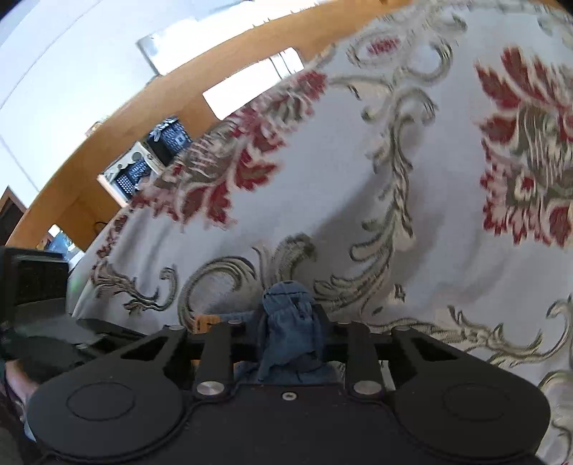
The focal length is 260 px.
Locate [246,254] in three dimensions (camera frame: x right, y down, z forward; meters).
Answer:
(-0.029, 0.005, 0.176)

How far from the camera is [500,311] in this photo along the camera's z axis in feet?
0.43

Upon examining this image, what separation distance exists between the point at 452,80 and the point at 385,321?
18.8 cm

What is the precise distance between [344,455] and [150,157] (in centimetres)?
188.3

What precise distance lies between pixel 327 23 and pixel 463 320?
392mm

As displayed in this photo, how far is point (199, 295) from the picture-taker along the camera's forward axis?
0.18 meters

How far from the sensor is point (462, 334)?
13.9cm

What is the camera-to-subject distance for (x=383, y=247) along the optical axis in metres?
0.16

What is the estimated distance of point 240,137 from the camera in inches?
8.42

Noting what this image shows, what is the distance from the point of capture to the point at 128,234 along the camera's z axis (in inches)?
8.45

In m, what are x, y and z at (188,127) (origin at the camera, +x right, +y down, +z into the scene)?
(-0.136, -0.159, 0.314)

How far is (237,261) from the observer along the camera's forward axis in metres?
0.18

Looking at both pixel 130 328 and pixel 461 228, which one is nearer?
pixel 461 228

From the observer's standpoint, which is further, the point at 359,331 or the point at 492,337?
the point at 492,337

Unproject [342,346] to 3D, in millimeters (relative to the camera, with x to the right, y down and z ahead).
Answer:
(18, 35, 89)

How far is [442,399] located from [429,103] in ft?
0.61

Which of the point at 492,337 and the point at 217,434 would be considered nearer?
the point at 217,434

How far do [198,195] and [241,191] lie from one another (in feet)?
0.14

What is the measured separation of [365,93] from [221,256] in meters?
0.17

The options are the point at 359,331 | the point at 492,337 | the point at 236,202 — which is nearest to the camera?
the point at 359,331

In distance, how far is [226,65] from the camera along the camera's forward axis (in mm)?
281

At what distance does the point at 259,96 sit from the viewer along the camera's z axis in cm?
23.1

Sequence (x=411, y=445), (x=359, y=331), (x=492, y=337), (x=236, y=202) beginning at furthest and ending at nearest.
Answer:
1. (x=236, y=202)
2. (x=492, y=337)
3. (x=359, y=331)
4. (x=411, y=445)
